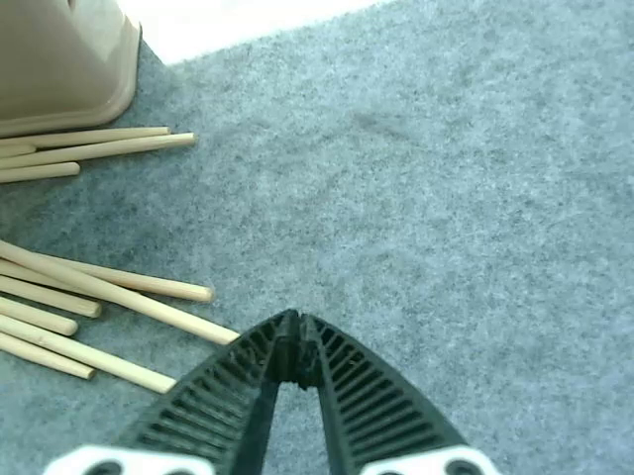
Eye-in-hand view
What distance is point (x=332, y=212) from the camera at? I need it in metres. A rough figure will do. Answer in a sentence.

The camera is separated from point (x=332, y=212) by 0.18 m.

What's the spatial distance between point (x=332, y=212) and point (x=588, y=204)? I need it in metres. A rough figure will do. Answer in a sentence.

Taking depth into account, point (x=332, y=212) and point (x=588, y=204) are 0.10 m apart.

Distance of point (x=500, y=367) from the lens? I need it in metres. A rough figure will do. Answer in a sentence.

Looking through the camera, point (x=500, y=367) is about 0.15 m away.

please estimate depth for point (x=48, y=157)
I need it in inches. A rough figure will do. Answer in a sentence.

The estimated depth of point (x=48, y=157) from the camera is 8 in.

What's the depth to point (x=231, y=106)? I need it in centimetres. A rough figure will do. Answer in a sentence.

Relative to the camera, point (x=231, y=106) sits at a depth of 20 cm.

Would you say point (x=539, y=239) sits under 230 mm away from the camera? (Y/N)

Y.

